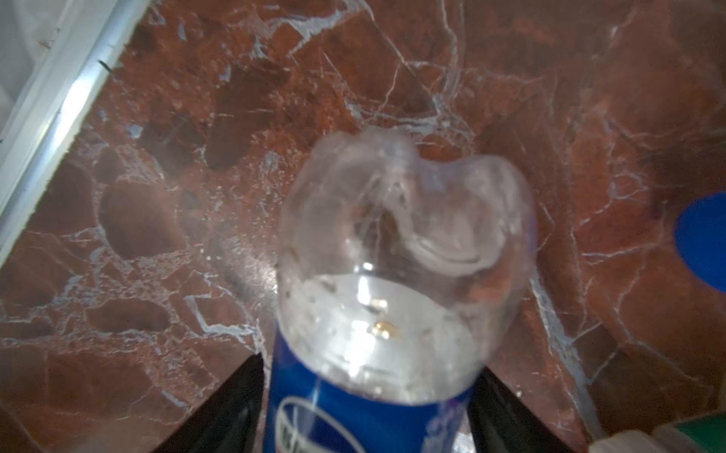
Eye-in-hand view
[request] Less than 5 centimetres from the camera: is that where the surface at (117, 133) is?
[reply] no
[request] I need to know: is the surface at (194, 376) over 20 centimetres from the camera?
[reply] no
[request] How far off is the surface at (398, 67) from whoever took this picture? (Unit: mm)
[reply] I'd estimate 94 millimetres.
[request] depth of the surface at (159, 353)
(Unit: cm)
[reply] Maybe 12.0 centimetres.
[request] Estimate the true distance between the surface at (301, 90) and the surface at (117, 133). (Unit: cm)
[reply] Close to 7.8 centimetres.
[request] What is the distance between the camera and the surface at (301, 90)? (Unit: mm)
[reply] I'd say 97 millimetres.
